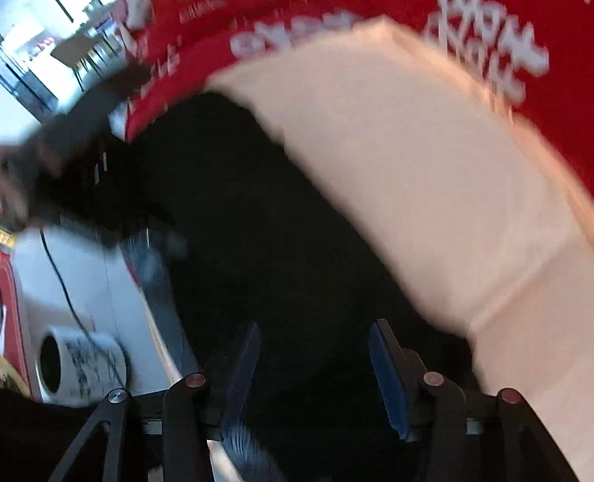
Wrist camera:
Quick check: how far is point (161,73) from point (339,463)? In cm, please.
roughly 66.1 centimeters
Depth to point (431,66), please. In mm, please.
308 millimeters or so.
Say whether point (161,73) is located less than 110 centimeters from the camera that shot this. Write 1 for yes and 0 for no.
1
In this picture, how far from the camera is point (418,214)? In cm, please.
That's 23.7 centimeters.
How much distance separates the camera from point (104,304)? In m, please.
About 0.852 meters.
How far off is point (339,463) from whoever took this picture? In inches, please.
It's about 5.6 inches away.
